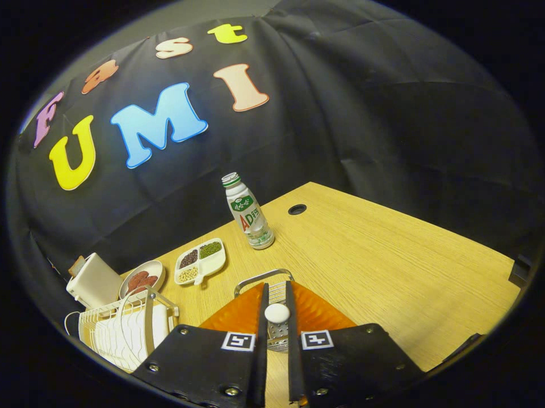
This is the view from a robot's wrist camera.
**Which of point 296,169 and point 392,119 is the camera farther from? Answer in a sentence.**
Point 296,169 is the farther one.

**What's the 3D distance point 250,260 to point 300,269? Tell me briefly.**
Estimated: 12.1 cm.

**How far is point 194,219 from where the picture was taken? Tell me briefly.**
Looks like 68.7 cm.

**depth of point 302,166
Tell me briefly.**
80.7 cm, roughly.

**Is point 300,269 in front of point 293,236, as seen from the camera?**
yes

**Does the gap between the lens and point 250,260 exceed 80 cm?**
no

